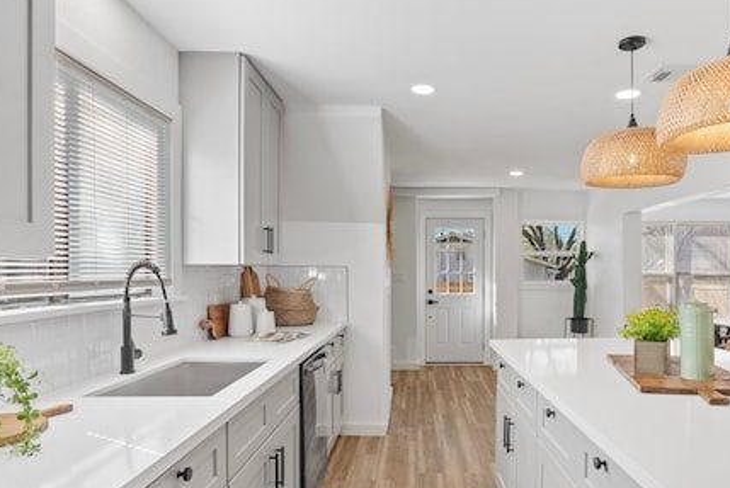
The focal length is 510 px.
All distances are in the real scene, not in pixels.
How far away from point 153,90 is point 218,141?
15.8 inches

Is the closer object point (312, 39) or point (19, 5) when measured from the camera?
point (19, 5)

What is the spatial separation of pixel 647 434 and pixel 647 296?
720cm

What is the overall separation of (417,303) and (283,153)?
3.63 metres

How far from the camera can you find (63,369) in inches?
75.5

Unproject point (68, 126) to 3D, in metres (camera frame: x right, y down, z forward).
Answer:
(-1.06, -0.42, 2.03)

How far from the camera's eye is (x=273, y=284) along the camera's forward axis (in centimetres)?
400

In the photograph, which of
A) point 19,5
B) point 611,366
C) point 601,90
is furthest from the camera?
point 601,90

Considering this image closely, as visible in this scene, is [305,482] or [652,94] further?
[652,94]

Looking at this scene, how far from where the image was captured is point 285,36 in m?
2.65

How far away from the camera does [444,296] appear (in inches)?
275

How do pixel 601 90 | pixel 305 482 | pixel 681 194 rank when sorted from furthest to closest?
1. pixel 681 194
2. pixel 601 90
3. pixel 305 482

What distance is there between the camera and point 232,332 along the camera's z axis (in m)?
3.24

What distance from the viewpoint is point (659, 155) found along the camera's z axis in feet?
6.96

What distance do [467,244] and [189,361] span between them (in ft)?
16.7

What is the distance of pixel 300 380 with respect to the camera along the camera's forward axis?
8.38 ft

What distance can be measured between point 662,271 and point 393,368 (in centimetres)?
441

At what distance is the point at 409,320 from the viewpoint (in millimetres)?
6844

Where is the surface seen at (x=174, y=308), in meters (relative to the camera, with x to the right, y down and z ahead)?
(-0.96, 0.34, 2.76)

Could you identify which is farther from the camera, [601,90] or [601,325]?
[601,325]

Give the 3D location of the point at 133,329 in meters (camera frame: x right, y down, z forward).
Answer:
(-0.99, 0.38, 2.36)

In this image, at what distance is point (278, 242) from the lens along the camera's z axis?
360 cm

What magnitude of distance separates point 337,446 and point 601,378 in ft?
7.87
